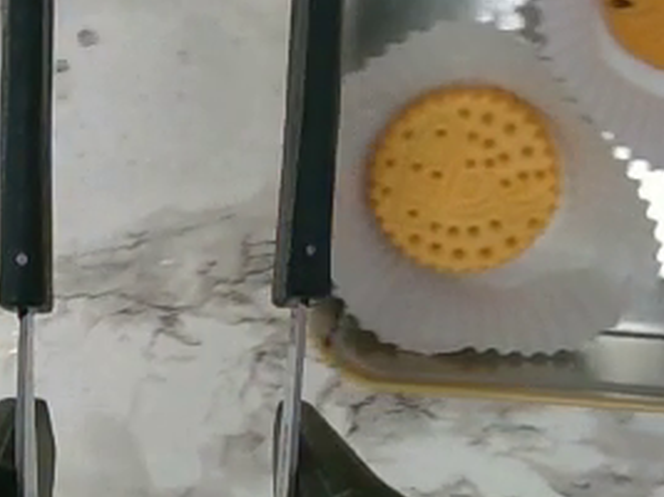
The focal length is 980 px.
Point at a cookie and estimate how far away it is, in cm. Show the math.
Pixel: (466, 180)
Edge pixels: (366, 178), (560, 178)
Span in the image = 560 - 366 = 194 px
Physical span ~ 4.8 cm
Distance = focal length * physical span / span in the image = 980 * 4.8 / 194 = 24.2 cm
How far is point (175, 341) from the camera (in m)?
0.302
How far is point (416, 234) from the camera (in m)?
0.257
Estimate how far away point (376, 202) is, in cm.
25.7
